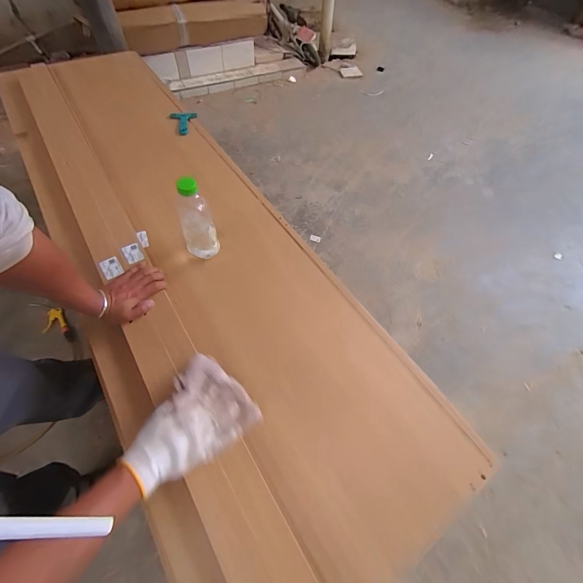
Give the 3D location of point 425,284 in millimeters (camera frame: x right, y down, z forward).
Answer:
(704, -39, 1466)

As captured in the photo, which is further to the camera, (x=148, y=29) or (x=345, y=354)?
(x=148, y=29)

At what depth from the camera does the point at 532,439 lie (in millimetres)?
1151

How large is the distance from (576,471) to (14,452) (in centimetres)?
204.8

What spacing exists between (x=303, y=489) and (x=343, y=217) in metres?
1.330

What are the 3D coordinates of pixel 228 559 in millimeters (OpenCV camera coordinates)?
(-97, 414, 433)

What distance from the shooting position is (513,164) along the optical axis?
2011 millimetres

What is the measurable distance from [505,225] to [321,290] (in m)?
1.646

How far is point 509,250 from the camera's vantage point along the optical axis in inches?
65.02

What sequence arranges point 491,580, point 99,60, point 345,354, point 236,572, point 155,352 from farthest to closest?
point 99,60 → point 491,580 → point 345,354 → point 155,352 → point 236,572

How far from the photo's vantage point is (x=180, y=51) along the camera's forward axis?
6.493 feet

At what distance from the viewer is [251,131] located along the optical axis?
2.066 meters

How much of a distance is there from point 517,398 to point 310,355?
112.6 centimetres

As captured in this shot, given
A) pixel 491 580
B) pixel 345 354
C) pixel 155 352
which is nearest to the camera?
pixel 155 352

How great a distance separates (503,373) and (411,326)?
0.458 meters

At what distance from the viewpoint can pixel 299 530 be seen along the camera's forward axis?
0.506 m

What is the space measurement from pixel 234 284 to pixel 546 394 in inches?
57.37

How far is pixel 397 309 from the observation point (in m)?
1.401

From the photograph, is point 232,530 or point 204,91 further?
point 204,91

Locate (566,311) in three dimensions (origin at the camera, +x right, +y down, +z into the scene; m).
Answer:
(1.430, 0.103, 1.455)

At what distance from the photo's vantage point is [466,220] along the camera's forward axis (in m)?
1.778

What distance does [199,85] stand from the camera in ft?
6.915

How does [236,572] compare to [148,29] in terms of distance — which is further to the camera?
[148,29]
